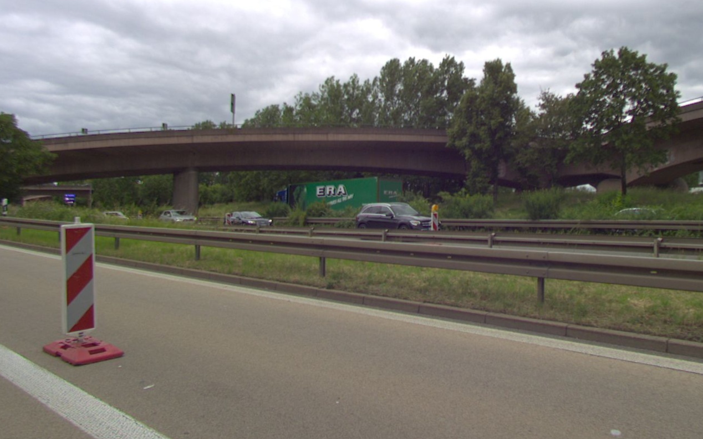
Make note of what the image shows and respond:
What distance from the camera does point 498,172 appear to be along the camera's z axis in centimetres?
5143

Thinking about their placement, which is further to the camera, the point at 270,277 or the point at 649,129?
the point at 649,129

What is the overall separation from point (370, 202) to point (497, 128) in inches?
527

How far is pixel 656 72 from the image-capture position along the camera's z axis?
3607cm

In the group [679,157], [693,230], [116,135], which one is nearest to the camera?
[693,230]

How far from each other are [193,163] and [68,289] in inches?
1833

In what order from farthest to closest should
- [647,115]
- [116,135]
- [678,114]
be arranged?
[116,135] → [647,115] → [678,114]

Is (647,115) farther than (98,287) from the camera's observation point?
Yes

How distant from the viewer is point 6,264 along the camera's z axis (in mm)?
14739

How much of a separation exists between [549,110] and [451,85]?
27.3 m

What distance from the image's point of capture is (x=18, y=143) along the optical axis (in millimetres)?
41019

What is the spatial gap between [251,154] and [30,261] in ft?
133

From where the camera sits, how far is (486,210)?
84.2 ft

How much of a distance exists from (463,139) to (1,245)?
38.5 metres

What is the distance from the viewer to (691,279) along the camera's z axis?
5.29 metres

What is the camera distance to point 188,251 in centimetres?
1369

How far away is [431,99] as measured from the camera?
7021 cm

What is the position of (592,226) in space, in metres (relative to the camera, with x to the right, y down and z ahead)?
(9.24, 0.26, 20.40)

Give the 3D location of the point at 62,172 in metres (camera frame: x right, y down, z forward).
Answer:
(-28.97, -4.70, 58.90)

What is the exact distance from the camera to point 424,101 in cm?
7031

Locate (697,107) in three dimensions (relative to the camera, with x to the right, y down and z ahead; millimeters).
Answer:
(25588, -8018, 38368)

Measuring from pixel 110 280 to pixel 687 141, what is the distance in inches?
1829

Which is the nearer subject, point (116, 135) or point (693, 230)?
point (693, 230)
